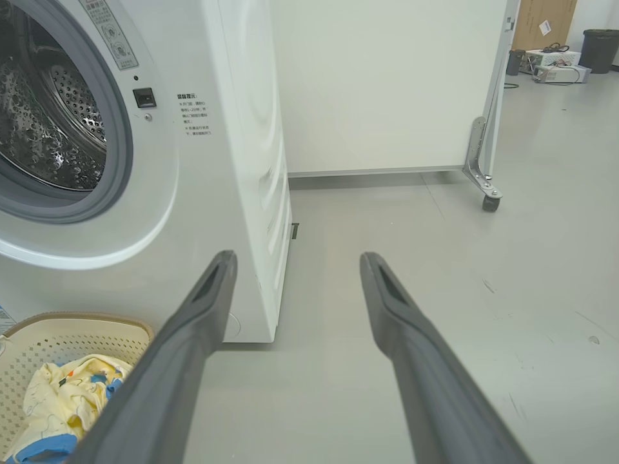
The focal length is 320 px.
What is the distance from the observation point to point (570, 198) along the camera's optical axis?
103.8 centimetres

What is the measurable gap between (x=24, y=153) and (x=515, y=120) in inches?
79.92

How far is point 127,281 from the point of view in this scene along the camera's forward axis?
1.613 ft

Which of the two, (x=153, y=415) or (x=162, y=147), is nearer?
(x=153, y=415)

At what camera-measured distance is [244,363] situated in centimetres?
58.6

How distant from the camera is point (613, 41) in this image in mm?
2423

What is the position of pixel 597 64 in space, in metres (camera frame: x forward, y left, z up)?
(2.510, -2.142, 1.250)

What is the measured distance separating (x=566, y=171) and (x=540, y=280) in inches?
27.28

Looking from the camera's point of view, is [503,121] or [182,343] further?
[503,121]

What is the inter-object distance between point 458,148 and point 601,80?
90.96 inches

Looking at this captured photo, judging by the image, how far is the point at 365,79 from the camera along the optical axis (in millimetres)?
937

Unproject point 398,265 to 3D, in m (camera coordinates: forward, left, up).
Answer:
(0.809, -0.221, -0.084)

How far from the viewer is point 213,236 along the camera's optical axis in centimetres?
44.3

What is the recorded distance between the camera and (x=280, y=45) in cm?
88.7

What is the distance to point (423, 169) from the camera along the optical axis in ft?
3.590

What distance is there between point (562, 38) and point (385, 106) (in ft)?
8.703

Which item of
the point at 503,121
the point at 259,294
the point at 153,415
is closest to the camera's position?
the point at 153,415

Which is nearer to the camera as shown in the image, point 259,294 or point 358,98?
point 259,294

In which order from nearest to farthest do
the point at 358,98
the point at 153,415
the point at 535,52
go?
the point at 153,415
the point at 358,98
the point at 535,52

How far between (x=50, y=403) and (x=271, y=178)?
509 millimetres

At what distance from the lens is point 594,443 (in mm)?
450

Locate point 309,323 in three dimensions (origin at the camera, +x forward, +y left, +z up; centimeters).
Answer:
(66.5, 0.0, -19.2)

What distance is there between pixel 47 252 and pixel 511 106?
7.612 feet
